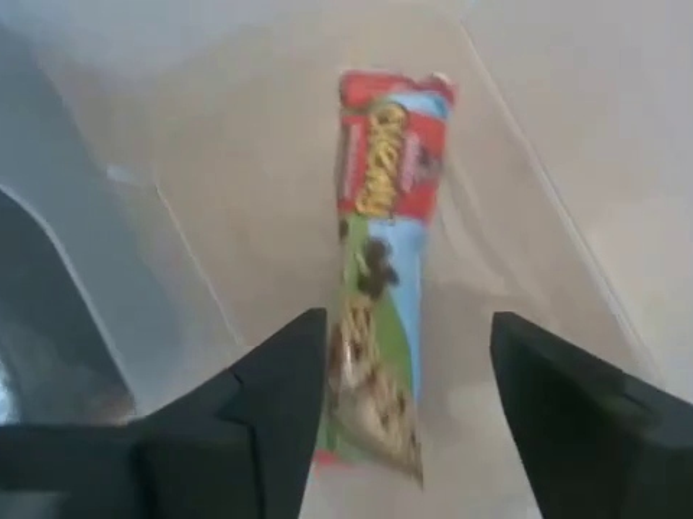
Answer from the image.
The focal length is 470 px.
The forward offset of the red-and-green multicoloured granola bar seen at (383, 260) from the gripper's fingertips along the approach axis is 1 inch.
